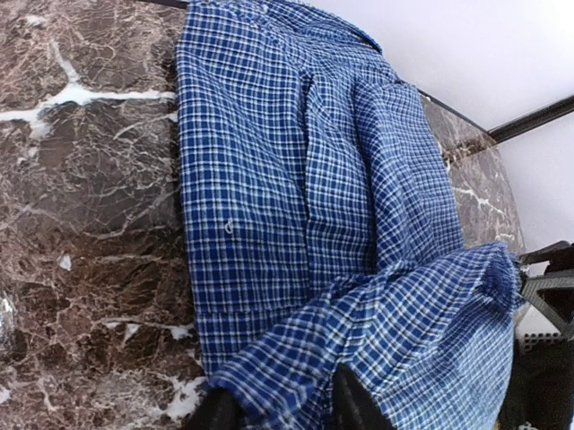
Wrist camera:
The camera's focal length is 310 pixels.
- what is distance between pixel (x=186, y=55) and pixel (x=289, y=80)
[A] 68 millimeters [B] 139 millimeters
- [A] 68 millimeters
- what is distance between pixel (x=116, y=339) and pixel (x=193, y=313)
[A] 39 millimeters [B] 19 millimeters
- [A] 39 millimeters
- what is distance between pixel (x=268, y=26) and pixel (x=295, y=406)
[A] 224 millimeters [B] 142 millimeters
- [A] 224 millimeters
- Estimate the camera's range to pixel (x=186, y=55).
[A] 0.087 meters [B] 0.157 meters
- [B] 0.157 meters
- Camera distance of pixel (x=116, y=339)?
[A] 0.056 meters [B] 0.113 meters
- [B] 0.113 meters
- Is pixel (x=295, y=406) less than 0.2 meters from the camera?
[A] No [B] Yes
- [B] Yes
